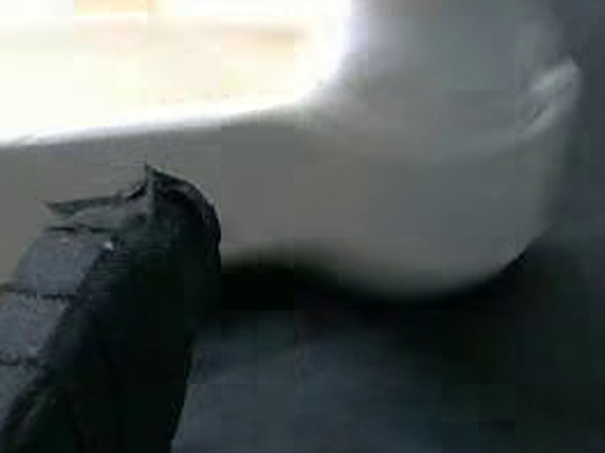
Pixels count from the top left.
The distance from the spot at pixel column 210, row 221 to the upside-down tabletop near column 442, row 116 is 0.09m.
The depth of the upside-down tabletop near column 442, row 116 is 0.18m.
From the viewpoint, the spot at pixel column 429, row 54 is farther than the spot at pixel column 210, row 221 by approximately 0.07m.
